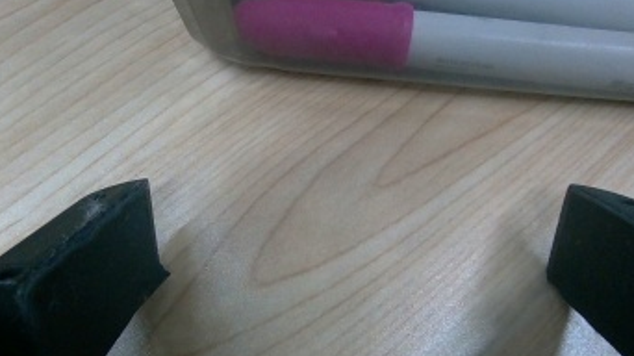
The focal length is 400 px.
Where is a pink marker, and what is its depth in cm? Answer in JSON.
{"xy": [321, 30], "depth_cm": 10.5}
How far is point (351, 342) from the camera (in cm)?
9.2
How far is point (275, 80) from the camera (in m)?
0.122
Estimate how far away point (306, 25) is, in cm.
10.4
